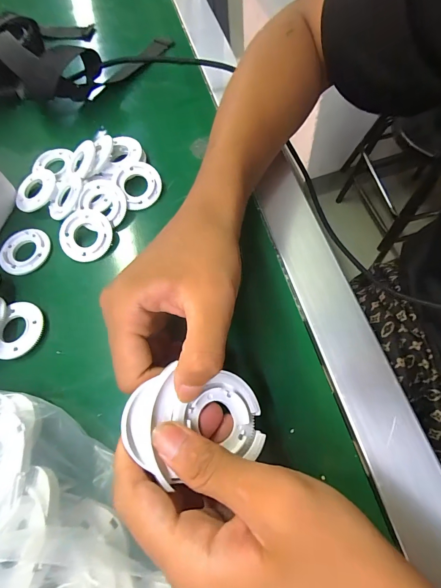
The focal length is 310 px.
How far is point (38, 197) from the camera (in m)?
0.276
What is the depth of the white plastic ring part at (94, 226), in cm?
25.9
